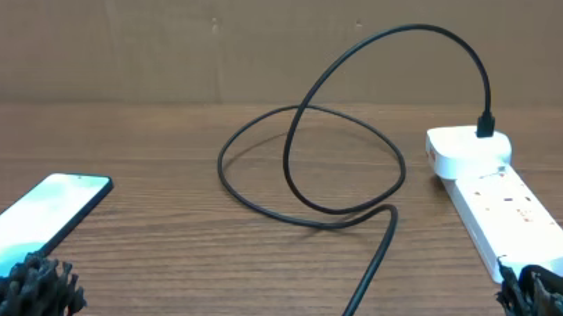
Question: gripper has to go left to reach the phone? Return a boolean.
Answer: true

